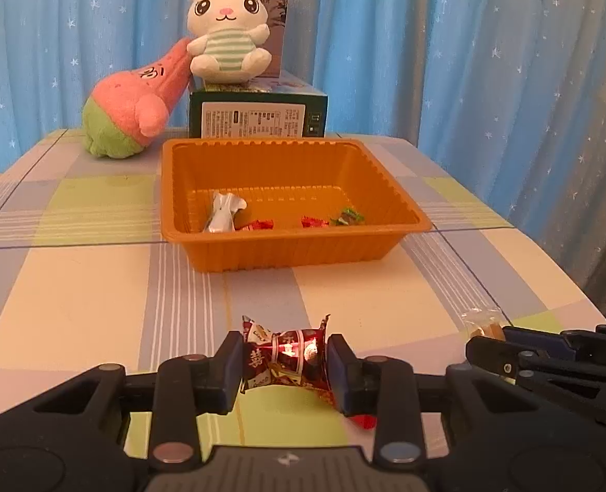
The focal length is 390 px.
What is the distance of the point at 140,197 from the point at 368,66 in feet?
2.09

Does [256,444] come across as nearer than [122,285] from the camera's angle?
Yes

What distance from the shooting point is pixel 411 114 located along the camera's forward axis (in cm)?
82.2

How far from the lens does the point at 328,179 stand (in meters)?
0.54

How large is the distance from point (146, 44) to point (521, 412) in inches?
38.59

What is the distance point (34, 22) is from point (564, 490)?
119.1 cm

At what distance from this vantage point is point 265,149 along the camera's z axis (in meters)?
0.50

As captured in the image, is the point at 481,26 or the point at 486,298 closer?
the point at 486,298

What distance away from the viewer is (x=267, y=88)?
1.773 ft

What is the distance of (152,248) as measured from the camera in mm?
396

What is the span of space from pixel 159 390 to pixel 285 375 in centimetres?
7.0

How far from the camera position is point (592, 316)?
0.39 m

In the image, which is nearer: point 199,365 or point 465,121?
point 199,365

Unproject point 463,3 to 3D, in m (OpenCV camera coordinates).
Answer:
(0.376, -0.558, 0.711)

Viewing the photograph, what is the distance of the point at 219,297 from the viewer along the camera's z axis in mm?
351

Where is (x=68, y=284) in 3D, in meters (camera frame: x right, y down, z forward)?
(-0.228, 0.038, 0.328)

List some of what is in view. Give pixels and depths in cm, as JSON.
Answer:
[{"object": "orange tray", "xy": [287, 252], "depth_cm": 37.8}, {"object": "green box", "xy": [257, 120], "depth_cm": 53.9}, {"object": "silver wrapper", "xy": [223, 213], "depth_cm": 41.8}, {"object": "white plush rabbit", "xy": [229, 42], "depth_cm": 49.7}, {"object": "red foil candy", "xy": [286, 355], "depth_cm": 14.5}, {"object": "pink-green plush", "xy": [132, 109], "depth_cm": 52.4}]

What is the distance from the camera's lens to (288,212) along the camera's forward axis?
0.48 meters
